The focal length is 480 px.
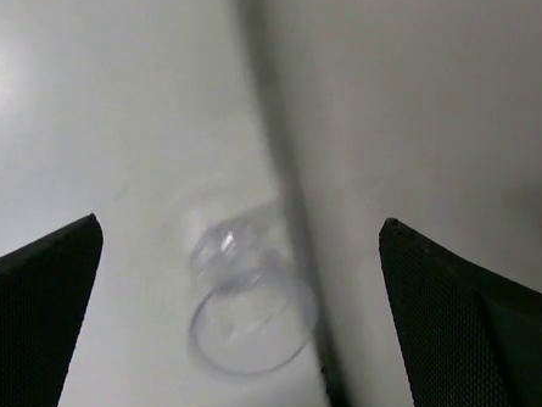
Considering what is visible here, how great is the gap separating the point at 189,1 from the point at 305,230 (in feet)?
0.646

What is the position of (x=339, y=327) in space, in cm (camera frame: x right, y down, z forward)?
(6.0, 10.8, 43.1)

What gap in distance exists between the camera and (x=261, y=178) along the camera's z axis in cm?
37.2

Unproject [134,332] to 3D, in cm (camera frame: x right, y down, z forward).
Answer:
(-11.2, 10.5, 39.8)

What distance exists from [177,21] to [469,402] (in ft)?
0.957

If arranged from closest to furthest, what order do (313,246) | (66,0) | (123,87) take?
(66,0), (123,87), (313,246)

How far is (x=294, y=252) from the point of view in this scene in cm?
40.3

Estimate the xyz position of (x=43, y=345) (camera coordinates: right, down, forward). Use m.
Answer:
(-0.053, 0.033, 0.111)

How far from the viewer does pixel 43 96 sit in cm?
31.2

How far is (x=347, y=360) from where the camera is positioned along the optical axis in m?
0.449

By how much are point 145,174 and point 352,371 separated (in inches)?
10.32

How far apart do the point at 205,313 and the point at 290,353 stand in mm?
94

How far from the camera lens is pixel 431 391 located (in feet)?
0.355

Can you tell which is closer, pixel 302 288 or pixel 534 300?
pixel 534 300

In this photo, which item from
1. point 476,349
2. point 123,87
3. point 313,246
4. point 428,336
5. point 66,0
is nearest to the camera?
point 476,349

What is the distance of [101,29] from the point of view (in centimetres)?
30.4

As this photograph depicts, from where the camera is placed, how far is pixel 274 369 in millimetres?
449

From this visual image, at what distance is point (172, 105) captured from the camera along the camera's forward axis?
334 millimetres

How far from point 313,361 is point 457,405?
14.87 inches

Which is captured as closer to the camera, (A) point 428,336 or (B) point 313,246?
(A) point 428,336

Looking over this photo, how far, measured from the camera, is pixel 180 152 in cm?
34.9

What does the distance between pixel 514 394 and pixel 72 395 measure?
412 mm

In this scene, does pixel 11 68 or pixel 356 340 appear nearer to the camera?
pixel 11 68
